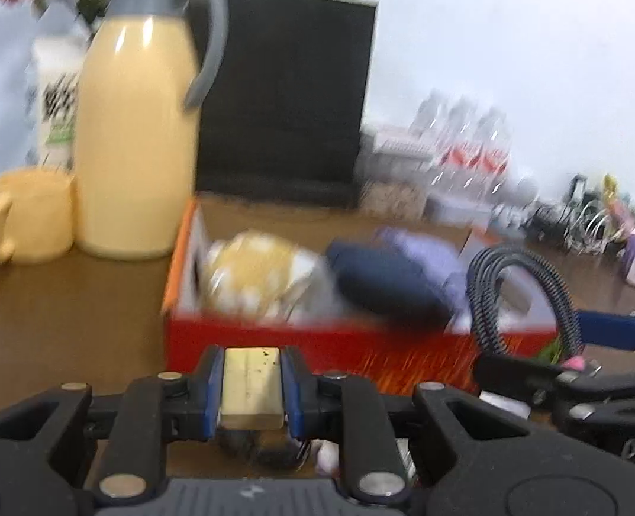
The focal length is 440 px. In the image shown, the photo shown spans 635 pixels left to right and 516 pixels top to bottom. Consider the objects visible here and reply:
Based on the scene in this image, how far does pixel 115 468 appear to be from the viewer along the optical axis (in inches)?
2.34

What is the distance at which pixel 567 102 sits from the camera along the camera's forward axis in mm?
779

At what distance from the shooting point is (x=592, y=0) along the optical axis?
69.5 centimetres

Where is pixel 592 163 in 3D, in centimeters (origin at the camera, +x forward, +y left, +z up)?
(85.1, -63.4, 20.5)

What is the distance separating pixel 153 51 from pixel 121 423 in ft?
1.317

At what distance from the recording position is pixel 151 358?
299mm

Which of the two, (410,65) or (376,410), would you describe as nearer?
(376,410)

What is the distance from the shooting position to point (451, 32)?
67.7 cm

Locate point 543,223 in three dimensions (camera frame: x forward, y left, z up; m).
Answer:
(0.796, -0.452, 0.065)

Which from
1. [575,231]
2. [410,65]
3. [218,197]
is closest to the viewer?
[218,197]

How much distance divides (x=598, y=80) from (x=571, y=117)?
0.124 m

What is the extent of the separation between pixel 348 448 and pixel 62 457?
52mm

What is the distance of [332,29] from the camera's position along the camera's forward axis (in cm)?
53.2

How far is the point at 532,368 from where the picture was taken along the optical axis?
15.8 centimetres

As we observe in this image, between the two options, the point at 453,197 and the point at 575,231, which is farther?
the point at 575,231

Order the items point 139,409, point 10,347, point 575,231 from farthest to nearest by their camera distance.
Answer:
point 575,231 > point 10,347 > point 139,409

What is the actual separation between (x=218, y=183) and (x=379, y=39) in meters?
0.360

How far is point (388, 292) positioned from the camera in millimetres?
240

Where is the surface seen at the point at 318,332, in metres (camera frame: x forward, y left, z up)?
(0.248, -0.001, -0.042)

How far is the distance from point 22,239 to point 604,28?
3.671 ft

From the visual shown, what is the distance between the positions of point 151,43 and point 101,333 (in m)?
0.279

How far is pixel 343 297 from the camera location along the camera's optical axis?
0.816 ft

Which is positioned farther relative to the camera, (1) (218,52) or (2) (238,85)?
(2) (238,85)
